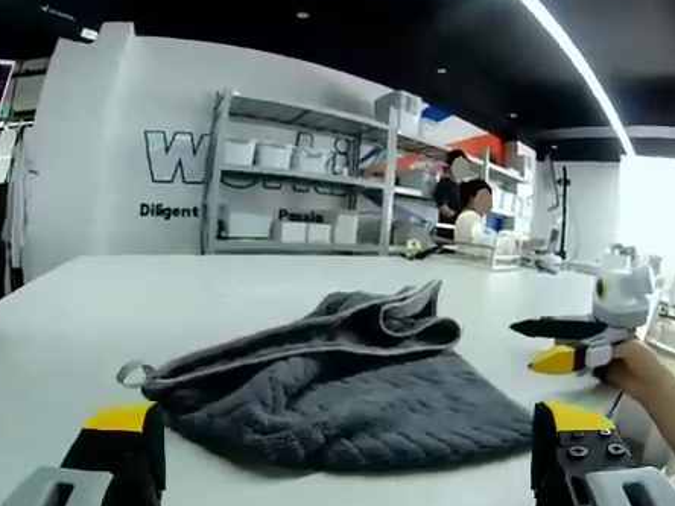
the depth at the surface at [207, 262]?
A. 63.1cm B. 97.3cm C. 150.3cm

B

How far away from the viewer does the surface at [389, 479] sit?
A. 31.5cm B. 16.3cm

B

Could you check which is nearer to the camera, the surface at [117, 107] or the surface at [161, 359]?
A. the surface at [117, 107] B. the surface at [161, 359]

B

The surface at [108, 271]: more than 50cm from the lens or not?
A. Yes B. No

A

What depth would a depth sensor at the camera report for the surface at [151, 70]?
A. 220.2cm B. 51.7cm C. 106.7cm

A

